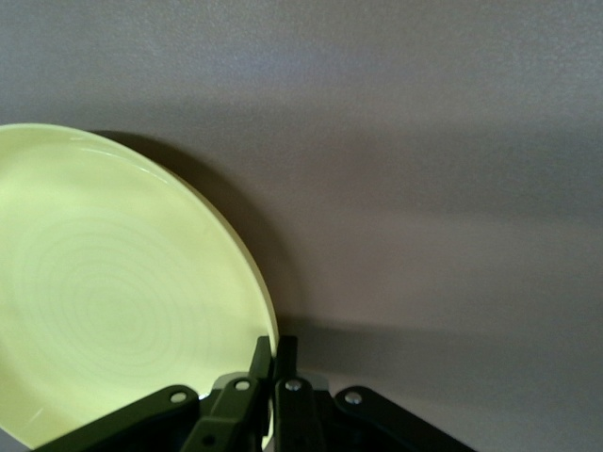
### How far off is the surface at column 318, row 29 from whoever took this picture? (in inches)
~4.6 inches.

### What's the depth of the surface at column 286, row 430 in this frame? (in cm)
~9.0 centimetres.

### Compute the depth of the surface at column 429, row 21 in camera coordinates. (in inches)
~4.4 inches.

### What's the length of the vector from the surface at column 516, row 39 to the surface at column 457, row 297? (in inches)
~3.5 inches.

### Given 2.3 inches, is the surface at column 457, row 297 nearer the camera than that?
No.

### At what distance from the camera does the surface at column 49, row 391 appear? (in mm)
~200 millimetres.

